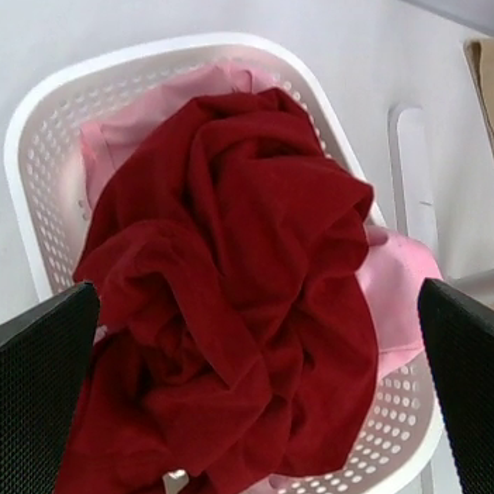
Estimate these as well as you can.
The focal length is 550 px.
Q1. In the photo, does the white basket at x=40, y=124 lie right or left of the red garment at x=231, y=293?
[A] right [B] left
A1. [B] left

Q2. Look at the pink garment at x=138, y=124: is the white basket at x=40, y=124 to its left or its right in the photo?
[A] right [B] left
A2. [B] left

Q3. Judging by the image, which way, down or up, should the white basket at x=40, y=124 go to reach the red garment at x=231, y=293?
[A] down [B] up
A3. [A] down

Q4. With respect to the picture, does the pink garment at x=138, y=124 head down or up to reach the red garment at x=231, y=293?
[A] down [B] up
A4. [A] down

